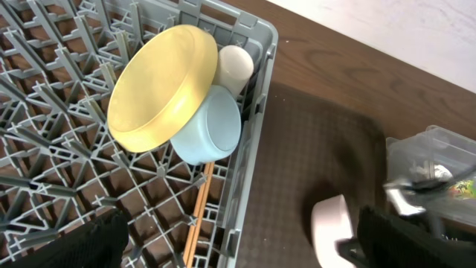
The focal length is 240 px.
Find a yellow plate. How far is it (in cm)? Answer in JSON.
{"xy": [164, 82], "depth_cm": 27.3}
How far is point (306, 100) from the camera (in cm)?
49.1
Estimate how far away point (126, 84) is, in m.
0.33
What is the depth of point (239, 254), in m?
0.37
